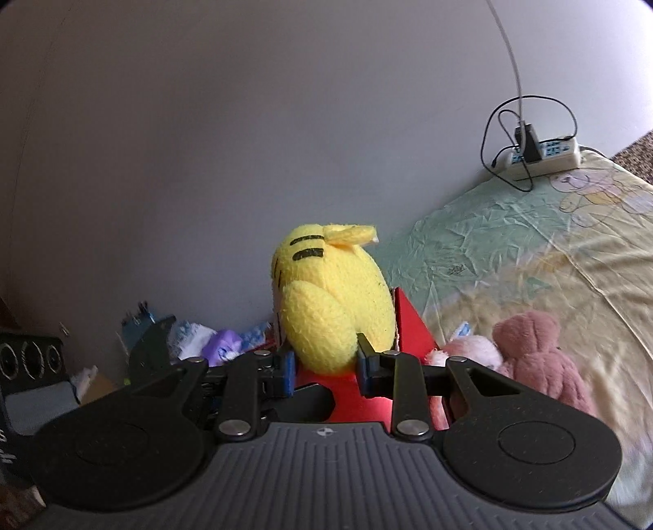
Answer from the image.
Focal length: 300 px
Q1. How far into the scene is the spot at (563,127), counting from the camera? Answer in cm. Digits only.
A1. 48.1

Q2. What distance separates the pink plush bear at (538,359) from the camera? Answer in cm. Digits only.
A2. 20.8

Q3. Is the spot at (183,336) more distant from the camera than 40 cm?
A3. Yes.

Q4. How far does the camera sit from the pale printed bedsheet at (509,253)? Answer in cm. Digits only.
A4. 39.1

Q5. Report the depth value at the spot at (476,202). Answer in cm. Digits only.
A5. 54.9

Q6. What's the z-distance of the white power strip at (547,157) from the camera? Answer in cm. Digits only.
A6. 42.7

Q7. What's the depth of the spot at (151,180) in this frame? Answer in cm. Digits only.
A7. 68.6

